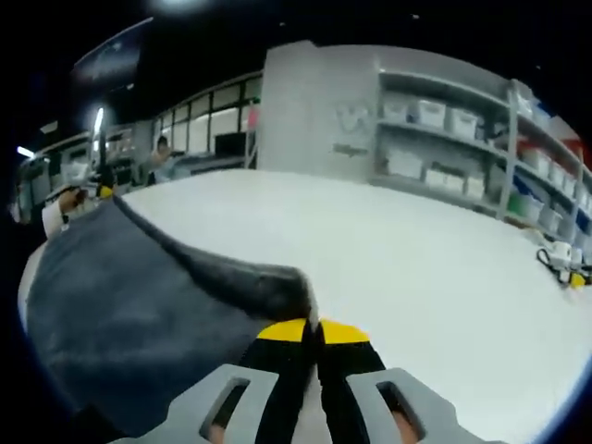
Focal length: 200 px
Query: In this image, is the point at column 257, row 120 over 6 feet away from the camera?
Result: yes
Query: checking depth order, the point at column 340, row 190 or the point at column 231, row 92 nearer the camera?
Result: The point at column 340, row 190.
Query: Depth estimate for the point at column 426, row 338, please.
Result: About 0.4 feet.
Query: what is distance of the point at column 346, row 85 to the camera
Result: Its depth is about 6.6 feet.
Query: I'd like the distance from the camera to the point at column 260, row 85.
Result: Maybe 9.6 feet.
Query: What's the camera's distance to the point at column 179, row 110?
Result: 12.7 feet, roughly.
